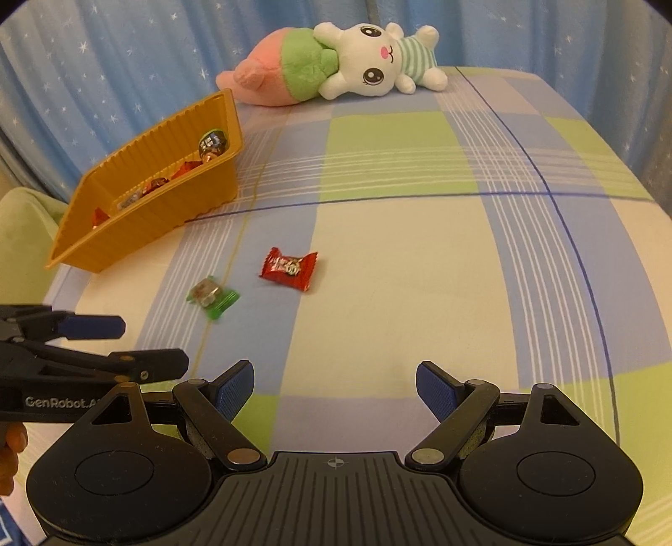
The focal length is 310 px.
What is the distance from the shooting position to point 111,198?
0.394 metres

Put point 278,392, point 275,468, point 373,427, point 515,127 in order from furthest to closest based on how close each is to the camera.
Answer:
point 515,127
point 278,392
point 373,427
point 275,468

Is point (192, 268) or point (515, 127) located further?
point (515, 127)

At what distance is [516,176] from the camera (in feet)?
0.846

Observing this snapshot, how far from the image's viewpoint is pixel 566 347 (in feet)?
0.539

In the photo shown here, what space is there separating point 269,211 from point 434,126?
0.223 m

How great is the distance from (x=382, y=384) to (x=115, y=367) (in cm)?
14.8

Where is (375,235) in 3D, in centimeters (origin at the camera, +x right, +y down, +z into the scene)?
(3.2, -4.4, 25.0)

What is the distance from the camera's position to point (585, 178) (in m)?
0.240

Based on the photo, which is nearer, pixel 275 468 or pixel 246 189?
pixel 275 468

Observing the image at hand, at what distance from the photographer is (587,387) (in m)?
0.145

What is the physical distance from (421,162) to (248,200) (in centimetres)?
18.4

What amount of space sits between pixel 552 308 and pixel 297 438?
0.621 feet

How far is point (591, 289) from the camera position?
179 mm

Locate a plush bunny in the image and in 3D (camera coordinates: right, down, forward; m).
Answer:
[370,59], at (0.049, -0.323, 0.352)

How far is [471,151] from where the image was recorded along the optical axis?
0.291 m

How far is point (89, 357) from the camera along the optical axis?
0.361ft

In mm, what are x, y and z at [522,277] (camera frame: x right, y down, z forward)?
(136, -9, 200)
